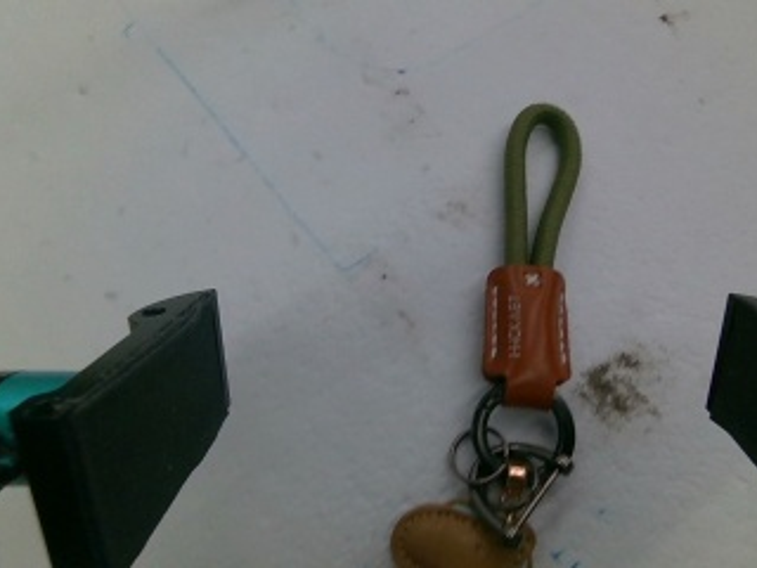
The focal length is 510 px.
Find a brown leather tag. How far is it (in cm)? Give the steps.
Pixel: (526, 346)
Endpoints: (527, 266), (527, 405)
Size in pixels = 405 − 266 = 139 px
Real size ≈ 3.9 cm
Depth = focal length × real size ÷ size in pixels = 510 × 3.9 ÷ 139 = 14.3 cm
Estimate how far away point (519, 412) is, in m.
0.141
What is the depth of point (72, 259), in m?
0.161
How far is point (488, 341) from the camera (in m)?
0.141
